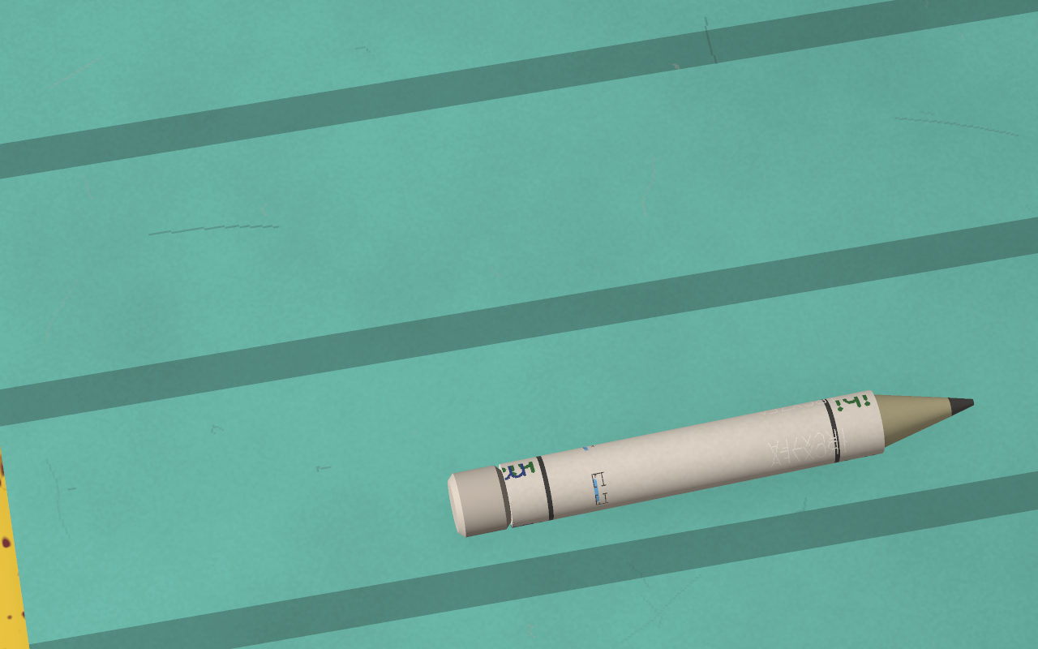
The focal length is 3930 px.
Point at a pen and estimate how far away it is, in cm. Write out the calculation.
Location: (688, 459)
Endpoints: (451, 506), (973, 402)
Size in pixels = sqrt((973 - 451)**2 + (506 - 402)**2) = 532 px
Actual size ~ 9.1 cm
Distance = focal length * actual size / size in pixels = 3930 * 9.1 / 532 = 67.2 cm
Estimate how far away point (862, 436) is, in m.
0.659
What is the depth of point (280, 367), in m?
0.674
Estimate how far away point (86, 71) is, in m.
0.697
